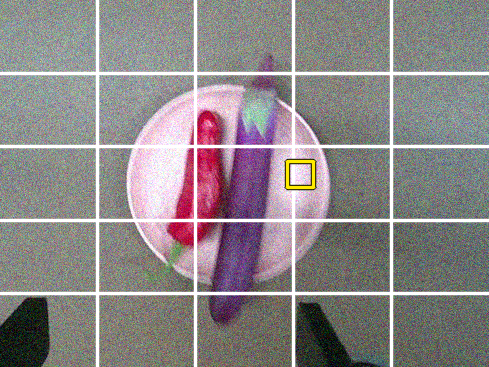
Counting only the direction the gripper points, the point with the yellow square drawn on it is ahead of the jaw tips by 0.262 m.
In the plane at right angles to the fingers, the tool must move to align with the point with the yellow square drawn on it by 0.110 m to the right and 0.032 m up.
